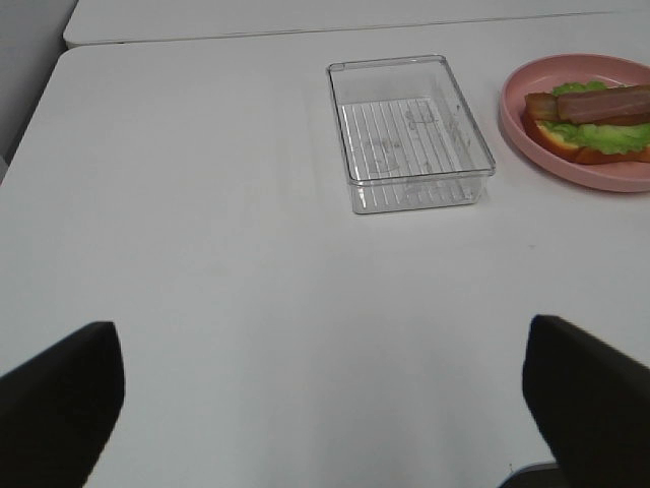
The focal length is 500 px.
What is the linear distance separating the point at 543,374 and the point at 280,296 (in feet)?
1.049

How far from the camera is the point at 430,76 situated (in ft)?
1.897

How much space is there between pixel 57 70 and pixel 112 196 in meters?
0.254

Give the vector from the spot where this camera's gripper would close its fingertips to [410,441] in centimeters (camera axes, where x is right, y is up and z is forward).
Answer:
(5.9, -11.7, 22.1)

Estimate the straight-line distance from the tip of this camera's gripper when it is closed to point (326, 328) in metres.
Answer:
0.283

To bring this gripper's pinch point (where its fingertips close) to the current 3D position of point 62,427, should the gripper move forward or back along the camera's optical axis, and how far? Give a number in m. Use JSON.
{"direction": "back", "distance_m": 0.026}

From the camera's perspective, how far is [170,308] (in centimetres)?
41.3

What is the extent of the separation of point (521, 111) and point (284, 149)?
0.268 metres

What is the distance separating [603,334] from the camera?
1.287 ft

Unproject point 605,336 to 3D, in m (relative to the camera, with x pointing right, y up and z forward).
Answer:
(0.219, -0.088, 0.392)

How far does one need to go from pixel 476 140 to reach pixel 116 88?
42.9cm

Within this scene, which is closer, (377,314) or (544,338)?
(544,338)

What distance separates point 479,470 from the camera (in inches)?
12.98

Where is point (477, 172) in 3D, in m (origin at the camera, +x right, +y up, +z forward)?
(0.137, 0.044, 0.445)

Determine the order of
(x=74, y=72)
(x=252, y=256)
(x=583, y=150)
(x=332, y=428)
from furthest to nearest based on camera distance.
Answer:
(x=74, y=72)
(x=583, y=150)
(x=252, y=256)
(x=332, y=428)

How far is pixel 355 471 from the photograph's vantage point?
32.9cm

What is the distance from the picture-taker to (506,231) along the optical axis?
0.463 metres

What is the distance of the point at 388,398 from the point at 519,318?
5.00 inches

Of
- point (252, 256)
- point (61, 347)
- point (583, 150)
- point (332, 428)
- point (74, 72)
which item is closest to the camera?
point (61, 347)

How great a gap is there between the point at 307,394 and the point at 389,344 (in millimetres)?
74

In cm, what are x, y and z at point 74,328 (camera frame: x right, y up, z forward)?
(-19.7, -8.5, 40.1)

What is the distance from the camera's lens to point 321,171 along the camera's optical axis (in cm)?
51.8

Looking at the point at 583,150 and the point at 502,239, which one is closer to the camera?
the point at 502,239

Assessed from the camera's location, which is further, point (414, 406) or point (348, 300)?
point (348, 300)

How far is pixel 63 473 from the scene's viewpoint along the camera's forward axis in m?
0.095

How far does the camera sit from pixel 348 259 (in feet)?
1.457

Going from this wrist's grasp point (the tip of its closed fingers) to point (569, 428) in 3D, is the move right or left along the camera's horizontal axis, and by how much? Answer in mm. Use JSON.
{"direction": "right", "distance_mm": 50}
